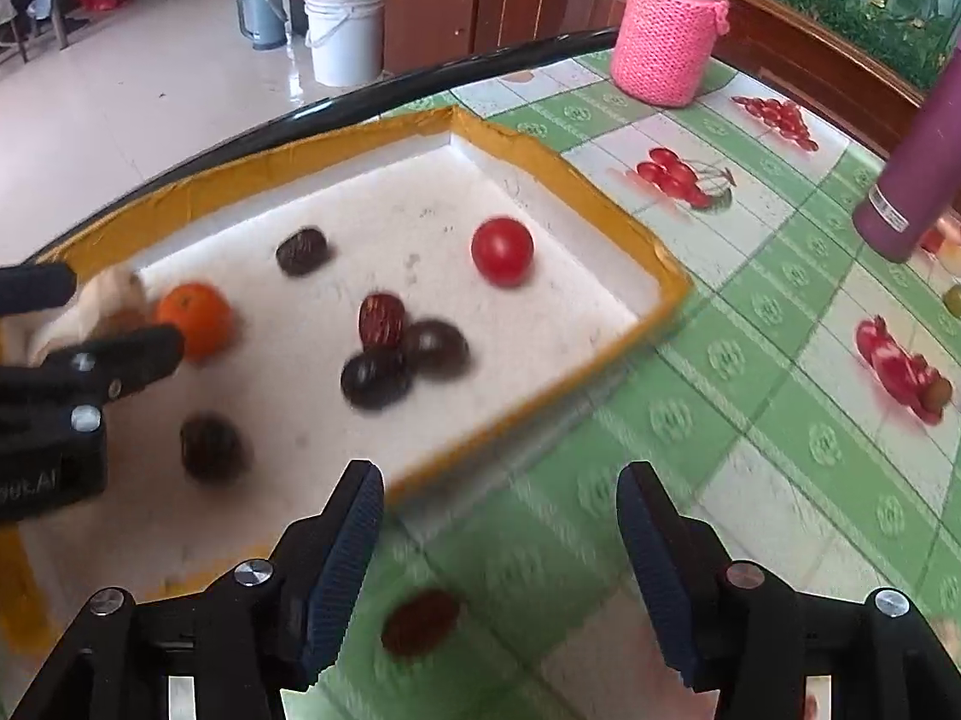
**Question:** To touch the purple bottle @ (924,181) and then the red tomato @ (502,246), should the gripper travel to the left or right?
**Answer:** left

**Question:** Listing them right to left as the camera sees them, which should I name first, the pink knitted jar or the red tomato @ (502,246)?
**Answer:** the pink knitted jar

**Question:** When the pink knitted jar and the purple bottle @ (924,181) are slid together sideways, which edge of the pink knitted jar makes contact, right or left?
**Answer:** right

